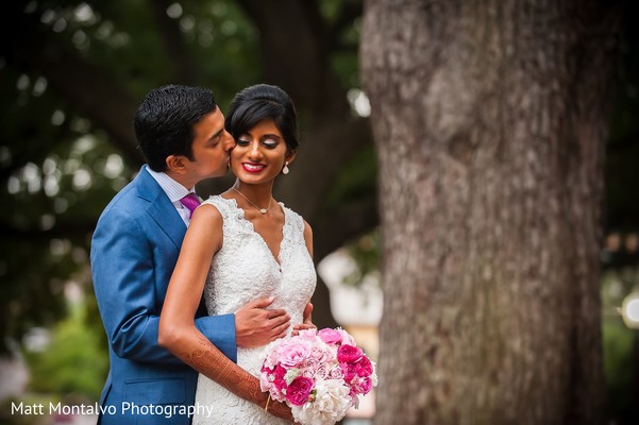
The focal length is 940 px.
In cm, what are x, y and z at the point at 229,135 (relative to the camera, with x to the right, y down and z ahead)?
(-34, -29, 354)

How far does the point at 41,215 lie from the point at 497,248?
836cm

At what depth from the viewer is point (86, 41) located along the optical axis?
516 inches

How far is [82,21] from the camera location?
13.0 meters

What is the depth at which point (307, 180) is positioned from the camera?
10.4 meters

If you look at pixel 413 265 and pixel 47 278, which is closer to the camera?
pixel 413 265

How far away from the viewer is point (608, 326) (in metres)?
20.6

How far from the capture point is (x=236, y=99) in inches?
142

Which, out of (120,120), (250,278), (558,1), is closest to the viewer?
(250,278)

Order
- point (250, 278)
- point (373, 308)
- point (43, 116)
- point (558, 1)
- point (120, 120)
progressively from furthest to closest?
point (373, 308) > point (43, 116) > point (120, 120) > point (558, 1) > point (250, 278)

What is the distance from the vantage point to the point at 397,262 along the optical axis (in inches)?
294

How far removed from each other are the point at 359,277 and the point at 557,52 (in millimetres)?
10470

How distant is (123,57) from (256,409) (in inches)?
422

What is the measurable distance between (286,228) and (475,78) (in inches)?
154

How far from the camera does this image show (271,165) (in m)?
3.56

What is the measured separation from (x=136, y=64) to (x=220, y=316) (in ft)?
35.4

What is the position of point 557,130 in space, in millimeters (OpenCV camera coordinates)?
(1839, -636, 7285)

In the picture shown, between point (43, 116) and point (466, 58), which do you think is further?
point (43, 116)

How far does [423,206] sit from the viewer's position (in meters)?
7.36

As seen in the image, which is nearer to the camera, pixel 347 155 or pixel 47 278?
pixel 347 155

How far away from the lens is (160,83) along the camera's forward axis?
12984mm

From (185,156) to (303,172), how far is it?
6929 millimetres

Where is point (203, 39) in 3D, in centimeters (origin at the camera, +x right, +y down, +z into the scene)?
(-181, -270, 1472)
